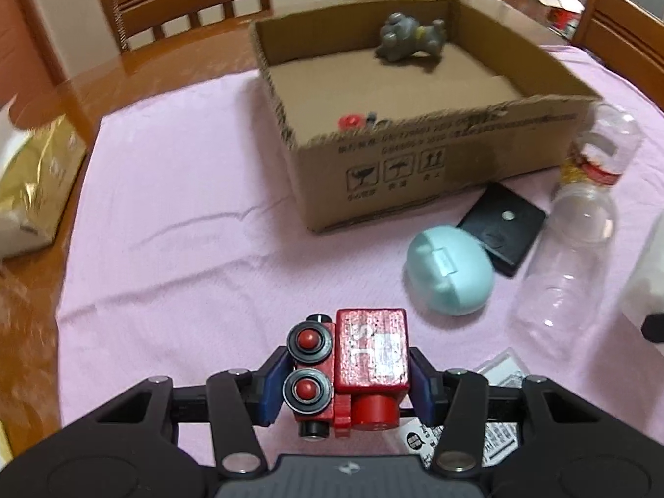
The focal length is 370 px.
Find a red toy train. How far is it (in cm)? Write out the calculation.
Location: (348, 378)
Edges: (289, 374), (407, 372)
Size in pixels = sqrt((407 - 289)^2 + (374 - 372)^2) = 118 px
Physical size: about 4.3 cm
Distance from the camera = focal length * physical size / size in pixels = 370 * 4.3 / 118 = 13.5 cm
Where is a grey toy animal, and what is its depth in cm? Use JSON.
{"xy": [403, 37], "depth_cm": 32.1}
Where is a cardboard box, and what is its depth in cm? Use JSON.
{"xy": [498, 110], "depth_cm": 19.8}
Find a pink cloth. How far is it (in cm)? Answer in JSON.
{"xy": [193, 265], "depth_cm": 23.3}
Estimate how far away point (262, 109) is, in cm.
32.3
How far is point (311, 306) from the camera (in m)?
0.22
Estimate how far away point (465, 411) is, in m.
0.08
